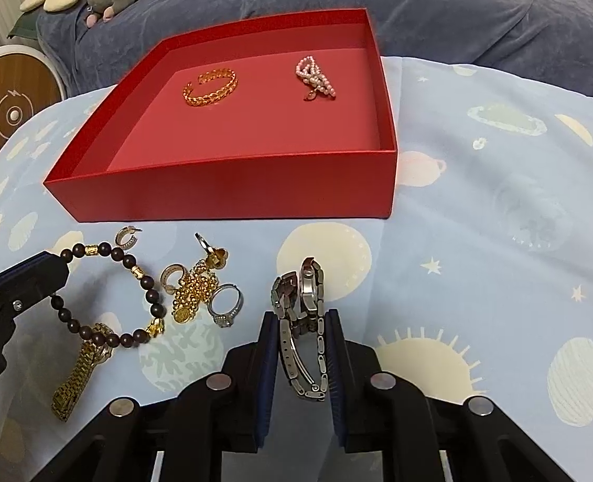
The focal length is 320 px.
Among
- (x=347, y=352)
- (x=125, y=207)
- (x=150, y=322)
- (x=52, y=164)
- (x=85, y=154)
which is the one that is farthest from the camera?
(x=52, y=164)

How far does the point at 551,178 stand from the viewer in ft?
0.555

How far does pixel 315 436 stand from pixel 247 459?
3.3cm

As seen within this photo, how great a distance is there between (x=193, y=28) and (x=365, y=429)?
0.927 m

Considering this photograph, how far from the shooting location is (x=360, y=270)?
0.164 meters

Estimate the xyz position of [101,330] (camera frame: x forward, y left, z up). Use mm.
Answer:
(162, 116, -53)

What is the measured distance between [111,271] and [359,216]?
0.537ft

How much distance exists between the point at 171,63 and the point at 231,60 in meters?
0.078

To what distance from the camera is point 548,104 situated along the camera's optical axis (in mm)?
216

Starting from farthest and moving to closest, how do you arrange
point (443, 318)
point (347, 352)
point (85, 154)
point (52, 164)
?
1. point (52, 164)
2. point (85, 154)
3. point (443, 318)
4. point (347, 352)

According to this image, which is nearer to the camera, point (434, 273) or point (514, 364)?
point (514, 364)

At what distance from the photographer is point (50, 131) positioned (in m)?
0.352

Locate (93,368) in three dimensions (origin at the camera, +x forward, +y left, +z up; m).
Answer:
(0.153, 0.121, -0.076)

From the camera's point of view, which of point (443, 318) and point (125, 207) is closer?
point (443, 318)

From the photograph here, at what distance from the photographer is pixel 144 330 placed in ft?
0.535

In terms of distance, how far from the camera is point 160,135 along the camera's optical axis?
0.266 m

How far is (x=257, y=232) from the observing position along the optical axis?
0.189 metres

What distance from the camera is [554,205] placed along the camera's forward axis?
0.158 meters

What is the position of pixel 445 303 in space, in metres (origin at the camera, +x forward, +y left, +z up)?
(0.146, -0.073, -0.031)

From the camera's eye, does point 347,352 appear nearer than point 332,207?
Yes

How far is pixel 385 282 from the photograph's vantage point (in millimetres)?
158

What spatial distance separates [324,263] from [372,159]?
0.060 meters

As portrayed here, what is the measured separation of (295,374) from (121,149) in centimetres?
26.4
